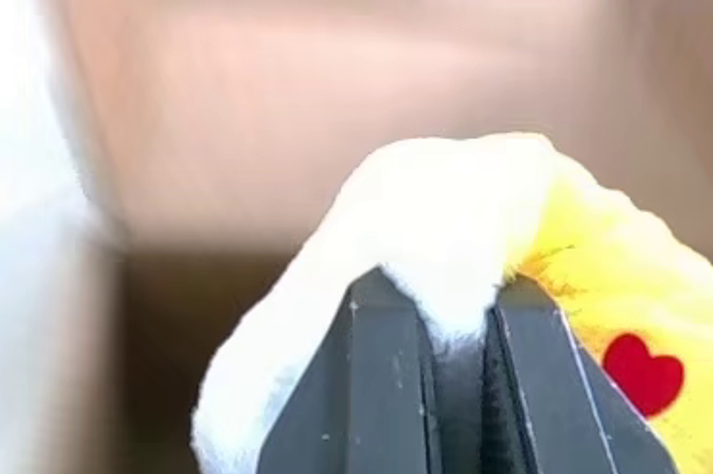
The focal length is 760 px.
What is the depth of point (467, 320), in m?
0.077
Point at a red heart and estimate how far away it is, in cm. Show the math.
Location: (644, 376)
Opposite edges: (613, 340), (673, 400)
Span in the image = sqrt((673 - 613)**2 + (400 - 340)**2) = 85 px
Actual span ~ 1.2 cm
Depth = focal length * actual span / span in the image = 760 * 1.2 / 85 = 10.7 cm
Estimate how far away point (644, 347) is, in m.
0.103
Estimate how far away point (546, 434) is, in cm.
6.3
